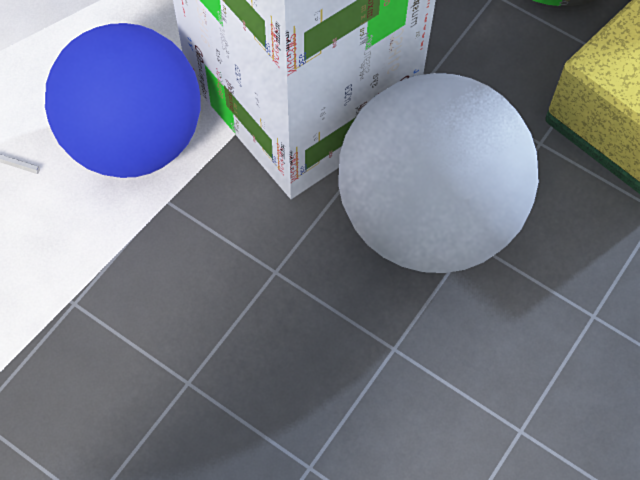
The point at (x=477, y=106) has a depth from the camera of 14.0 inches.
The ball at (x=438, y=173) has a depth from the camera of 13.7 inches.
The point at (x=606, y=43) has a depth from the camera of 15.8 inches.
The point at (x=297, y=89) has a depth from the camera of 13.9 inches.
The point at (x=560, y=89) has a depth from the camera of 16.1 inches.
